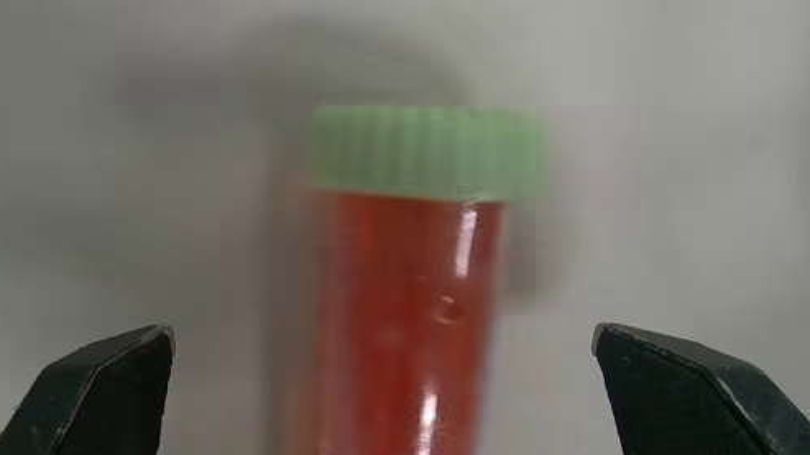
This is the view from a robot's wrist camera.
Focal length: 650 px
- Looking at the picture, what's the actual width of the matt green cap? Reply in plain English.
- About 1.3cm across.
